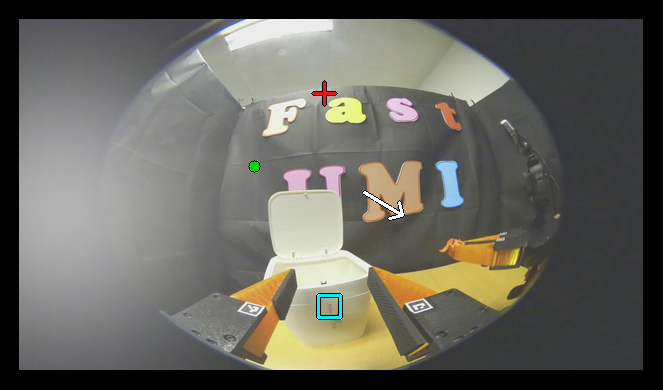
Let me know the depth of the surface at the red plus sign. 0.785 m.
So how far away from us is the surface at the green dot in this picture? 0.762 m.
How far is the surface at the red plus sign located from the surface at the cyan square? 1.134 m.
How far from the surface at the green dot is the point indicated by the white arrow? 0.820 m.
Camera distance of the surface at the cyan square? 0.203 m.
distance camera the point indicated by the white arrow 0.678 m.
